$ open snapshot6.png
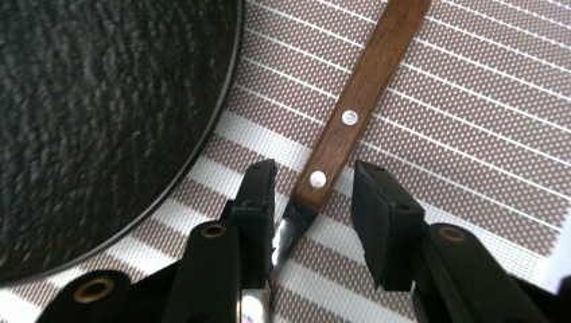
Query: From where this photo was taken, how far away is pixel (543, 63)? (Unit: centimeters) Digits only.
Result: 12.3
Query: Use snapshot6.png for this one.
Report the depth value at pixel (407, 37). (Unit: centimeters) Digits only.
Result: 9.9
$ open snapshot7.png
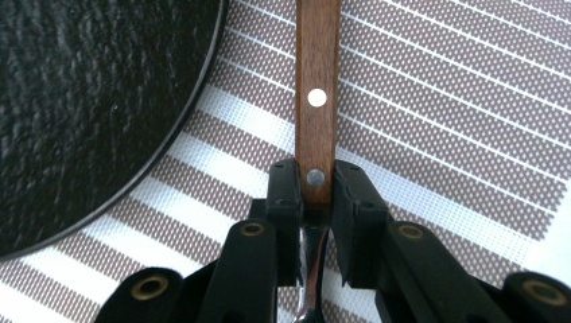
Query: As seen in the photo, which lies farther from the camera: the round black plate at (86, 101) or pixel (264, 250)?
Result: round black plate at (86, 101)
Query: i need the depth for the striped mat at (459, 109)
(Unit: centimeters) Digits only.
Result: 11.7
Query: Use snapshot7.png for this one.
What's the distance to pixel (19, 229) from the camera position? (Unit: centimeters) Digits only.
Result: 10.4
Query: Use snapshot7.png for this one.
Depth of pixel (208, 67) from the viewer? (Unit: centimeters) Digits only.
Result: 10.0
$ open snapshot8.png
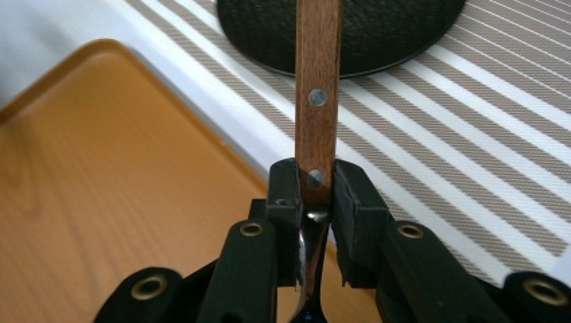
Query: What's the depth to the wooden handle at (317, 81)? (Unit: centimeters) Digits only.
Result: 8.3
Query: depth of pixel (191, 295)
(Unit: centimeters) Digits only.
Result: 6.0
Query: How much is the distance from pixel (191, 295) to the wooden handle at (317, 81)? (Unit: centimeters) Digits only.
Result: 6.2
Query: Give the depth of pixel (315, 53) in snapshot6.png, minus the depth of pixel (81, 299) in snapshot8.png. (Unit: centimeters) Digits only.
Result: -6.8
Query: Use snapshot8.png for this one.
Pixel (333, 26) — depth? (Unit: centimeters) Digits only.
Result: 8.1
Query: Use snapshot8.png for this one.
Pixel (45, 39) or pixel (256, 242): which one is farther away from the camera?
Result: pixel (45, 39)
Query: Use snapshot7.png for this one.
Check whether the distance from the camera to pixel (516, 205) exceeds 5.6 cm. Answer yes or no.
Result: Yes.
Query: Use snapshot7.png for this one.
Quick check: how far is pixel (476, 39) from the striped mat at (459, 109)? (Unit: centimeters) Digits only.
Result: 3.0
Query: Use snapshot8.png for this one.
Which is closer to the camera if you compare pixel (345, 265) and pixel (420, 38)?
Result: pixel (345, 265)
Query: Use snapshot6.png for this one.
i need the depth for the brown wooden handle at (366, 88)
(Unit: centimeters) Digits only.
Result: 9.8
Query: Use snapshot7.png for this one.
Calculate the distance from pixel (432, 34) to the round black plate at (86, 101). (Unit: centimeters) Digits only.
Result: 14.3
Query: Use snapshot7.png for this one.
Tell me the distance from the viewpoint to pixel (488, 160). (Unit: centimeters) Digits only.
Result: 11.5
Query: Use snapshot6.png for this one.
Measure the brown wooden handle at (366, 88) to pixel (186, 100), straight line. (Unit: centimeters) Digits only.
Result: 6.8
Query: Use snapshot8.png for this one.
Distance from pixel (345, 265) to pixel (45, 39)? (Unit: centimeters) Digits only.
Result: 39.5
